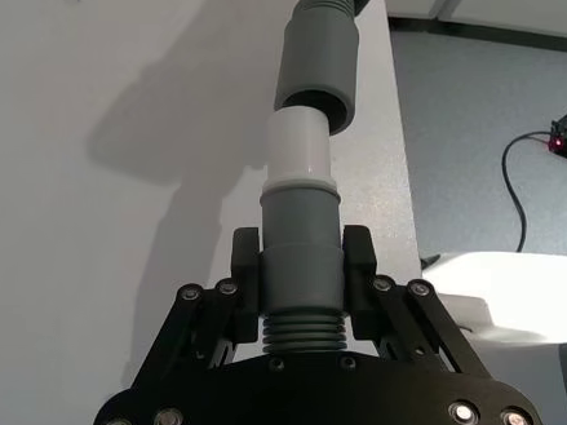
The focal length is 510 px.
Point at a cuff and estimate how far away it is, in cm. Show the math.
Location: (319, 69)
Edge pixels: (282, 56), (357, 68)
Size in the image = √((357 − 282)² + (68 − 56)²) = 76 px
Actual size ≈ 2.8 cm
Depth = focal length × actual size / size in the image = 510 × 2.8 / 76 = 18.8 cm
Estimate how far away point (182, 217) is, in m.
0.264
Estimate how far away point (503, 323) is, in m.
0.751
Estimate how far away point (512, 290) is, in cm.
79.1
